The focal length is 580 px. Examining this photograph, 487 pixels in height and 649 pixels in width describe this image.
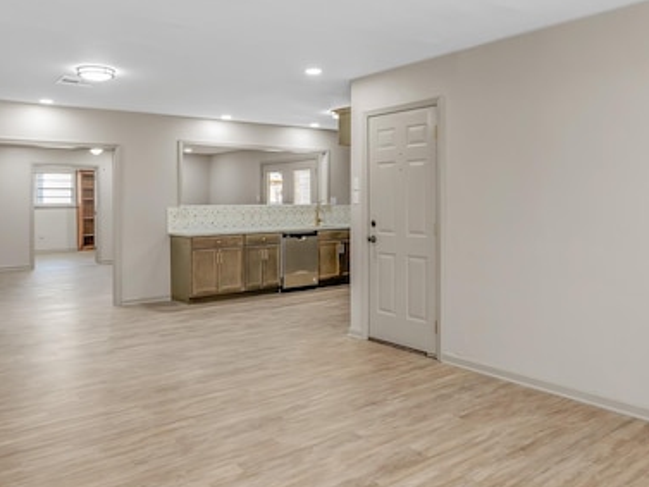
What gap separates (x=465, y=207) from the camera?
15.0ft

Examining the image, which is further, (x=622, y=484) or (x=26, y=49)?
(x=26, y=49)

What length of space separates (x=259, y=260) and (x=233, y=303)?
32.1 inches

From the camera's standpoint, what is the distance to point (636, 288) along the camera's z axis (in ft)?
11.8

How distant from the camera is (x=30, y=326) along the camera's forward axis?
618 centimetres

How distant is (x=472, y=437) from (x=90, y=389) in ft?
8.53

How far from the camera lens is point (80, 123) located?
23.1ft

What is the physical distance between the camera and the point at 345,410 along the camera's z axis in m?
3.68

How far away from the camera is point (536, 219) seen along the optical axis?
4.09 meters

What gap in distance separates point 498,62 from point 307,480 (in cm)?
318

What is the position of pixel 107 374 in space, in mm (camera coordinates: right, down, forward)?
(-1667, 1003, 4451)

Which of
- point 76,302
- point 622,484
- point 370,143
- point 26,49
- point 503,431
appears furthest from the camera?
point 76,302

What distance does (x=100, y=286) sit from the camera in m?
9.00

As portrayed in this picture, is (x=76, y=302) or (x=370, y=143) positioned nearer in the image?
(x=370, y=143)

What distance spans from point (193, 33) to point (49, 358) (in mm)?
2943

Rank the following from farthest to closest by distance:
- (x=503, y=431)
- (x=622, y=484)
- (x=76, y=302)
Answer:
1. (x=76, y=302)
2. (x=503, y=431)
3. (x=622, y=484)

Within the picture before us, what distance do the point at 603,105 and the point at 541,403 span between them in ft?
6.37

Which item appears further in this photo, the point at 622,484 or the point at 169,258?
the point at 169,258

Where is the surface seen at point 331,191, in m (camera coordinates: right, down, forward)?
(0.11, -0.86, 9.68)

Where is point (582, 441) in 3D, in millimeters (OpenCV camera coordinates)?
(1408, 1081, 3224)

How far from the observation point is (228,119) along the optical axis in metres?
8.21

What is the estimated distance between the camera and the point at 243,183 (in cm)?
1257

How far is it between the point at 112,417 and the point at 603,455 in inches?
109
